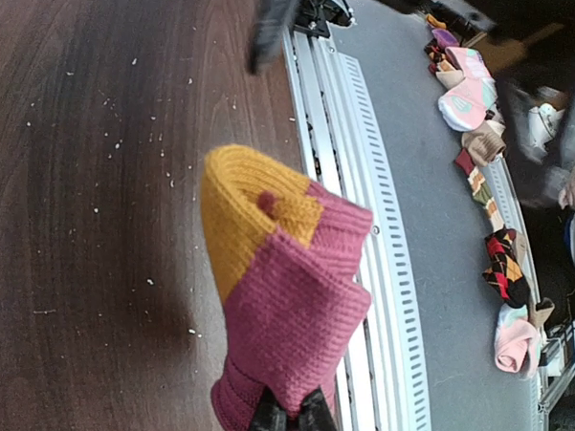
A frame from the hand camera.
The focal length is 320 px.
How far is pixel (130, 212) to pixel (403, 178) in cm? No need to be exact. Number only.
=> 33
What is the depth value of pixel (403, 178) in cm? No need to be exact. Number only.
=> 41
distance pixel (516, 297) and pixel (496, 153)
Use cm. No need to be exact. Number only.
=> 26
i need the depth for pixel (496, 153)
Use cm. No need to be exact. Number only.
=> 49
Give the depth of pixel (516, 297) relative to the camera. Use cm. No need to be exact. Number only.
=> 39
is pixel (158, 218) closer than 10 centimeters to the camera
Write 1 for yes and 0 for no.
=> 0
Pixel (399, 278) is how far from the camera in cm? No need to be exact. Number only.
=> 35
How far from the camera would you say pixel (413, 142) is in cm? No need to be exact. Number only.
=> 45
